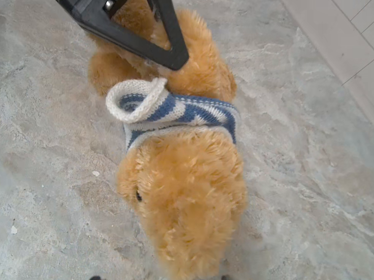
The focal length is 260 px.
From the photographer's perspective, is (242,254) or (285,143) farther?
(285,143)

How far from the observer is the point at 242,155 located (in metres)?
0.432

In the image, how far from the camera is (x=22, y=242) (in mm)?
265

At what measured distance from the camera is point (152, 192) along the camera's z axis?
0.643ft

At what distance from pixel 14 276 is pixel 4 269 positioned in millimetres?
13

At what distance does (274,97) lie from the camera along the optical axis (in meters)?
0.527

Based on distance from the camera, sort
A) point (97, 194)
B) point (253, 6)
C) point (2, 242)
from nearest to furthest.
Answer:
1. point (2, 242)
2. point (97, 194)
3. point (253, 6)

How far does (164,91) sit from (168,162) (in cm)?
5.0

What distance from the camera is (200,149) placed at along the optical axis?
0.666ft

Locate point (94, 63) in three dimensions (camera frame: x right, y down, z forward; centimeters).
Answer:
(-9.0, -6.8, 23.7)

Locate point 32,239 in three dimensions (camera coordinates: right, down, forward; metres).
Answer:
(-0.176, 0.106, 0.270)

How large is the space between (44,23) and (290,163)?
475mm

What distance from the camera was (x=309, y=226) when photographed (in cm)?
41.4

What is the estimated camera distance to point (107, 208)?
31.5 cm

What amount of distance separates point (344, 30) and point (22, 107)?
2.247ft

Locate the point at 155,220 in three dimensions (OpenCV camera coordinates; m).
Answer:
(-0.026, 0.061, 0.202)

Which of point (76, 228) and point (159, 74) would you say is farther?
point (76, 228)

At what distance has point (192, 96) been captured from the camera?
203 millimetres

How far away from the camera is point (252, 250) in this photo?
36.1cm

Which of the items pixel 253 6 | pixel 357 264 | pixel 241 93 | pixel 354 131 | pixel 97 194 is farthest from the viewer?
pixel 253 6

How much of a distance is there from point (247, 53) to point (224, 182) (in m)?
0.422

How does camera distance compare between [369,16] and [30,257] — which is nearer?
[30,257]

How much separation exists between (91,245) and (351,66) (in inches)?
25.77
